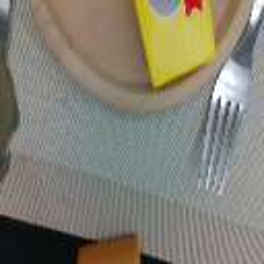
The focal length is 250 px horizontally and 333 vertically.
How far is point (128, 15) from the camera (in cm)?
14.0
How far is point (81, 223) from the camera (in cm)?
20.0
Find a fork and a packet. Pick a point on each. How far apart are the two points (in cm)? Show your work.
Fork: pixel (221, 128), depth ≈ 16.8 cm
Packet: pixel (178, 40), depth ≈ 12.6 cm
Difference across the image ≈ 4.9 cm
Depth difference = 16.8 − 12.6 = 4.2 cm
Distance = √(difference across the image² + depth difference²) = √(4.9² + 4.2²) = 6.5 cm
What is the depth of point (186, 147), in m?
0.175
